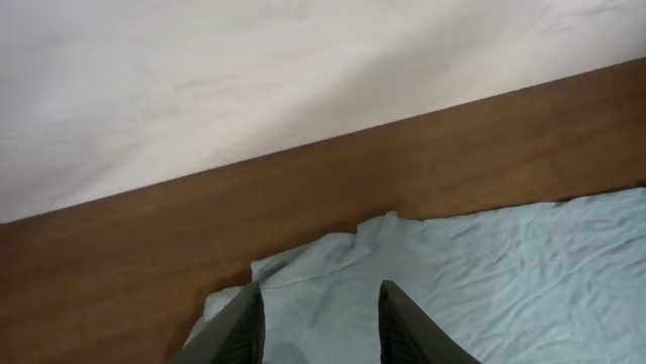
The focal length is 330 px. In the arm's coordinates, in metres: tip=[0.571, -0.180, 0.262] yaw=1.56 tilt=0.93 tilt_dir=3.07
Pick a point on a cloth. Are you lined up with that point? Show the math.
Cloth: at (523, 276)
Where the gripper would land if it went straight down: (301, 333)
Gap right in the picture ≈ 0.253 m
Gap up in the picture ≈ 0.060 m
Picture right, in the arm's axes = (cos(yaw), sin(yaw)) = (cos(1.56), sin(1.56)) = (0.011, 1.000)
Picture up, in the arm's axes = (-sin(yaw), cos(yaw)) = (-1.000, 0.011)
Move = gap right * picture right + gap up * picture up = 0.253 * (0.011, 1.000) + 0.060 * (-1.000, 0.011) = (-0.057, 0.254) m
Goal = tip + move = (0.571, -0.180) + (-0.057, 0.254) = (0.514, 0.074) m
Length of the move = sqrt((-0.057)^2 + 0.254^2) = 0.260 m
Lined up (within 0.02 m)? 0.260 >= 0.02, so no
